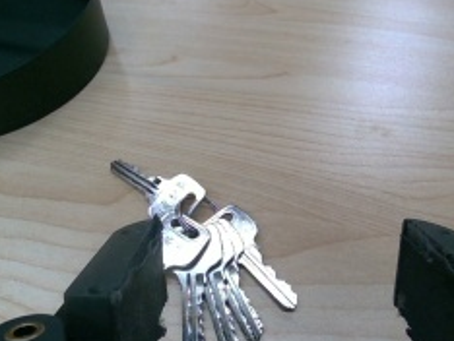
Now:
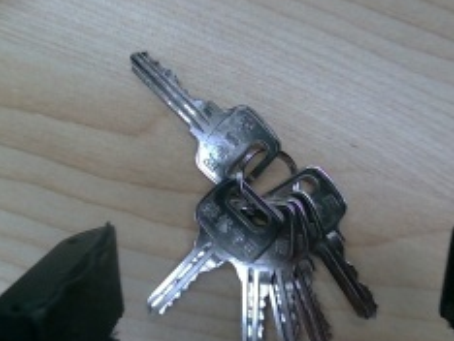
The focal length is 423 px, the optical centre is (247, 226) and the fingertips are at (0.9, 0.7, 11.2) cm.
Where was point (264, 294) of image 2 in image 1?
[200, 293]
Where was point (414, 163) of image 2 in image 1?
[303, 203]
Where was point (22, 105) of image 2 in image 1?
[32, 195]
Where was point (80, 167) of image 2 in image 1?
[65, 226]
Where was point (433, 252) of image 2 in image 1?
[333, 257]
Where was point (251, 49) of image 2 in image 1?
[187, 156]
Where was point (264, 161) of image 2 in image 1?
[195, 206]
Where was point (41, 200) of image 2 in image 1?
[31, 249]
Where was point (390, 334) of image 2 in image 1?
[313, 324]
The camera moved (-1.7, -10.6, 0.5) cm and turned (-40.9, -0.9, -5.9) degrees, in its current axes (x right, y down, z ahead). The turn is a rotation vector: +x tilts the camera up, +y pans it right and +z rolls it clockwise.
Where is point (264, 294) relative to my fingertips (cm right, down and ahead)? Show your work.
In image 1: (200, 293)
Lens distortion: small
Without the rotation = (200, 293) rotated by (40.9, 0.9, 5.9) degrees = (210, -43)
Disparity in y = -43 - 294 = -337 px
Pixels from centre = -43 - 226 = -269 px
Depth = (focal length · move down - pixels from centre · move ahead) / disparity = (423 · (-10.6) - (-269) · 0.5) / (-337) = (-4483.8 - (-134.5)) / (-337) = -4349.3 / (-337) = 12.9 cm
Right of the camera = (x - centre x) · depth / focal length = (264 - 247) · 12.9 / 423 = 0.5 cm
Down from the camera = (y - centre y) · depth / focal length = (294 - 226) · 12.9 / 423 = 2.1 cm
From the fingertips = (right, down, depth) - fingertips = (0.5, 2.1, 12.9) - (0.9, 0.7, 11.2) = (-0.4, 1.4, 1.7) cm
If I closed now, would that point be between the fingertips? no
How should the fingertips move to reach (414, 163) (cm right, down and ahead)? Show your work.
In image 1: (303, 203)
Lens distortion: small
Without the rotation = (303, 203) rotated by (40.9, 0.9, 5.9) degrees = (356, -172)
Disparity in y = -172 - 163 = -335 px
Pixels from centre = -172 - 226 = -398 px
Depth = (focal length · move down - pixels from centre · move ahead) / disparity = (423 · (-10.6) - (-398) · 0.5) / (-335) = (-4483.8 - (-199)) / (-335) = -4284.8 / (-335) = 12.8 cm
Right of the camera = (x - centre x) · depth / focal length = (414 - 247) · 12.8 / 423 = 5.1 cm
Down from the camera = (y - centre y) · depth / focal length = (163 - 226) · 12.8 / 423 = -1.9 cm
From the fingertips = (right, down, depth) - fingertips = (5.1, -1.9, 12.8) - (0.9, 0.7, 11.2) = (4.2, -2.6, 1.6) cm
If I closed now, would that point be between the fingertips? no
